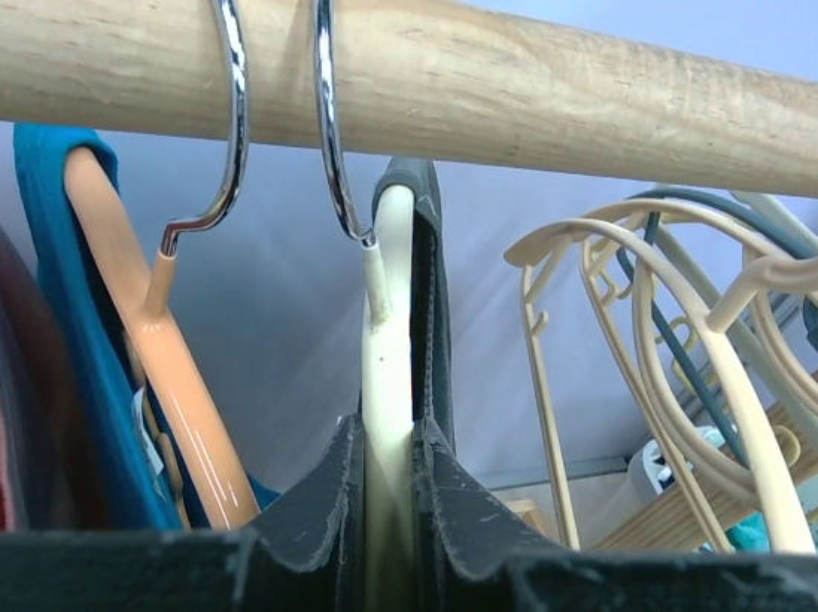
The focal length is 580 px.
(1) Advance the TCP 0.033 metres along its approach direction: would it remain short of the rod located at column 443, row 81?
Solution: no
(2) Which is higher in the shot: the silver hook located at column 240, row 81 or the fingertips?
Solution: the silver hook located at column 240, row 81
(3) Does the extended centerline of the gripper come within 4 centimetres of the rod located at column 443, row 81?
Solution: no
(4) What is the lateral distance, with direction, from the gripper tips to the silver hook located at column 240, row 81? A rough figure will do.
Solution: 2 centimetres left
